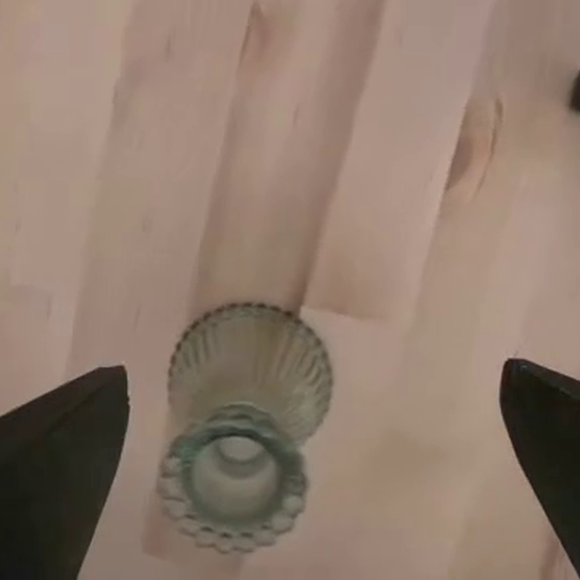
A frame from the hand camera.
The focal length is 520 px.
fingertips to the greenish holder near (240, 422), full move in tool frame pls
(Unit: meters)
left by 0.018m, down by 0.024m and forward by 0.020m

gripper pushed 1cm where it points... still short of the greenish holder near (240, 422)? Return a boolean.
true

